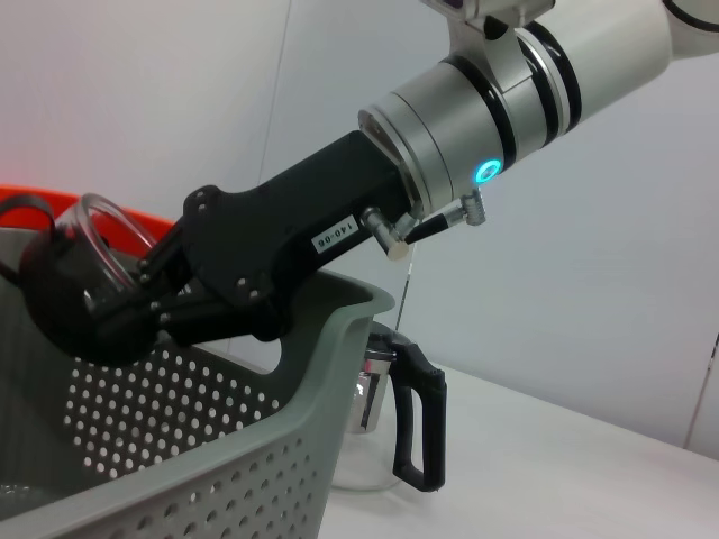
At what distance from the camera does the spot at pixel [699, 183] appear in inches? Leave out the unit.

30.6

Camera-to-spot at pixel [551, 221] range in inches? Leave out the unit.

33.5

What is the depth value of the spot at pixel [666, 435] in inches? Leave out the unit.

32.3

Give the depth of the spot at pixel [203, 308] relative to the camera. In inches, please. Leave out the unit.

12.2

